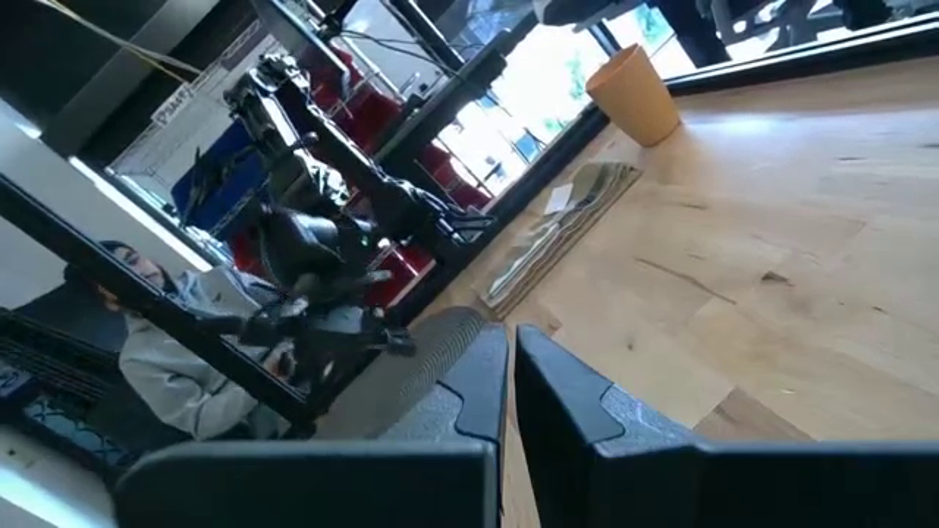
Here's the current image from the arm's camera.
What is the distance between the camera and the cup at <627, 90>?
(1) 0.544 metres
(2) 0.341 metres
(1)
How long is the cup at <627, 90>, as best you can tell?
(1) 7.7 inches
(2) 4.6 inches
(2)
